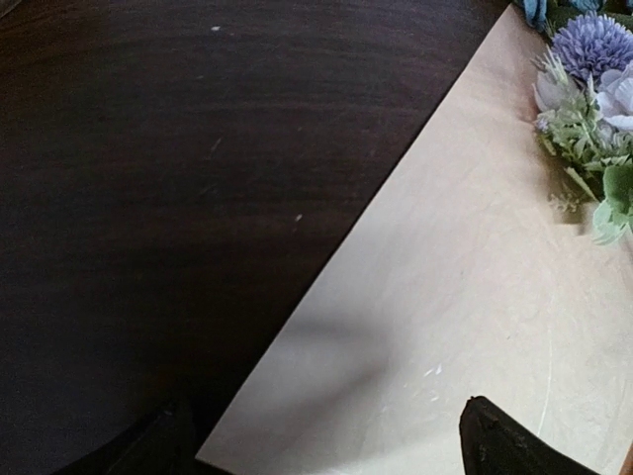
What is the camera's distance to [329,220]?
118 mm

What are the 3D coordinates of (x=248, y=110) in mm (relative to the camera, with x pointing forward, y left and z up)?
(115, 28, 51)

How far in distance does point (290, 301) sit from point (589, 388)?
0.653ft

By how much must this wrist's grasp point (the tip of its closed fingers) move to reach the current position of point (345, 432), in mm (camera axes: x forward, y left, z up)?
(16, -7, -15)

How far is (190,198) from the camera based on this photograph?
0.344 feet

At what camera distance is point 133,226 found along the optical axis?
9.8 centimetres

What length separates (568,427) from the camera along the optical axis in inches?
5.65

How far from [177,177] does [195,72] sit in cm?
4.4

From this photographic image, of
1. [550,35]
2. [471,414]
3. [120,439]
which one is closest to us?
[120,439]

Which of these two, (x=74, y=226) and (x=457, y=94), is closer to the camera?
(x=74, y=226)

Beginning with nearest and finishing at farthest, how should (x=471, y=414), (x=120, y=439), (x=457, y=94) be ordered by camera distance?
(x=120, y=439) < (x=471, y=414) < (x=457, y=94)

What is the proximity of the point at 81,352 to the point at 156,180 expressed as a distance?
65 millimetres

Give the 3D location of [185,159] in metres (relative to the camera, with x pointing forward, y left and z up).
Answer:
(0.106, 0.048, 0.030)

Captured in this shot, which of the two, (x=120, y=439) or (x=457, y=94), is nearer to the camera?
(x=120, y=439)

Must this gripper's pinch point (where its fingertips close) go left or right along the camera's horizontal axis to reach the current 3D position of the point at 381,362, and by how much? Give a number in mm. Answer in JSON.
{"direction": "right", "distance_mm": 20}

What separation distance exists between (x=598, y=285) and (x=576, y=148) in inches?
3.76

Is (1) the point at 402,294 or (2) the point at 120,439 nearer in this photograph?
(2) the point at 120,439

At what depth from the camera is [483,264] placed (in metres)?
0.14

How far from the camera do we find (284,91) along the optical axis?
12.0 centimetres

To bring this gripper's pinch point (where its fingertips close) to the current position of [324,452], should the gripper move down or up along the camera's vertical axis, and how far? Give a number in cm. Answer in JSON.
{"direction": "down", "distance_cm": 2.2}

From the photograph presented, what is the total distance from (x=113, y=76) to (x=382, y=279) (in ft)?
0.43

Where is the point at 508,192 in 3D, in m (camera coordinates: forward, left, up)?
(0.147, -0.091, 0.027)

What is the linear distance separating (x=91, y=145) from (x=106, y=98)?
0.02 metres

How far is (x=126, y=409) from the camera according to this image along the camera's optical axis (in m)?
0.09

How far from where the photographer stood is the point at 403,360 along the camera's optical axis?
11.9 centimetres

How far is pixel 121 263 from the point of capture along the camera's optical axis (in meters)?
0.10

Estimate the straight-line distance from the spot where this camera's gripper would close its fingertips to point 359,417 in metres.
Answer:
0.02
